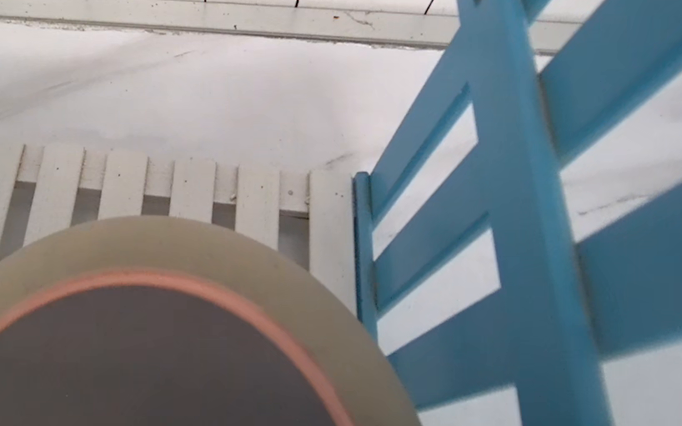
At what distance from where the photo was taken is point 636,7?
0.13 meters

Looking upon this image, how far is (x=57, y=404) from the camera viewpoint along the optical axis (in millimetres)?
74

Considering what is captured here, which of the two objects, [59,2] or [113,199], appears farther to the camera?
[59,2]

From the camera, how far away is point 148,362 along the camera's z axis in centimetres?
7.9

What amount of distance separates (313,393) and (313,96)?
23.5 cm

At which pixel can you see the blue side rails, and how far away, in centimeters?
[518, 188], 15.0 centimeters

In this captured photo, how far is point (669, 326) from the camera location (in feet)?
0.38

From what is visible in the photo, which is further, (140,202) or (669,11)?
(140,202)

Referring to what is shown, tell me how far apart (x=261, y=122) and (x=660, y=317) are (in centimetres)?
20.4

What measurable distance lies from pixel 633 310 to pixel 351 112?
20.0cm

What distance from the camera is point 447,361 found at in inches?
7.50

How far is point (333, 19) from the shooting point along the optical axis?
0.35 metres

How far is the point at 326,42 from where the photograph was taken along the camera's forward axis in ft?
1.14

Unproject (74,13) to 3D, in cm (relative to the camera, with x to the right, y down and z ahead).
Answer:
(-15.7, -11.2, 30.2)

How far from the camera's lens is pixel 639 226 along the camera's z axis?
12.4 centimetres

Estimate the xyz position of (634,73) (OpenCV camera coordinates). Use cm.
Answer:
(5.1, -2.5, 12.7)

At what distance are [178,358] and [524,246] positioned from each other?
9.0cm

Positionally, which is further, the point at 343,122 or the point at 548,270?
the point at 343,122
